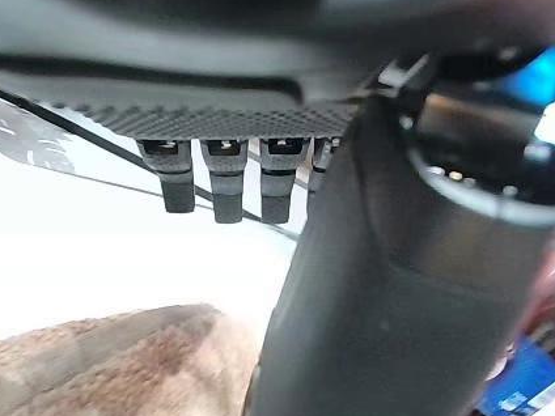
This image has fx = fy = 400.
lens-to-point at (300, 106) distance: 6.9cm
3D distance between the point at (300, 106) and the point at (512, 130): 3.1cm
distance from the point at (363, 228) to the point at (525, 100): 2.8cm
